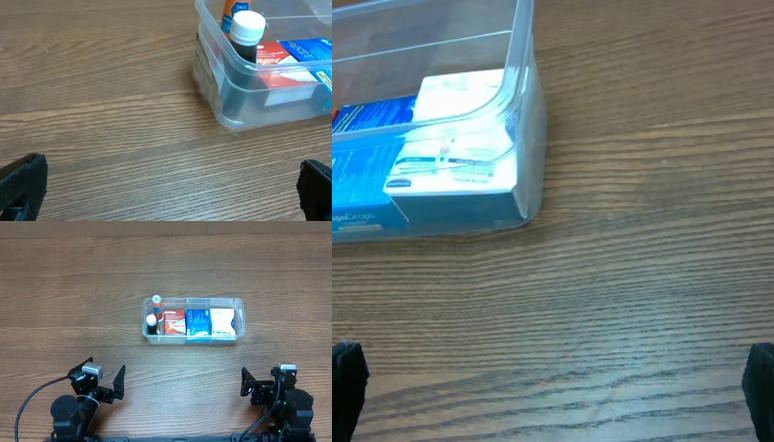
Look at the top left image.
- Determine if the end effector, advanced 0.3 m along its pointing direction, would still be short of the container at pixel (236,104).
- No
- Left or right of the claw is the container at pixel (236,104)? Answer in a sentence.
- To center on the container at pixel (236,104), the arm must translate right.
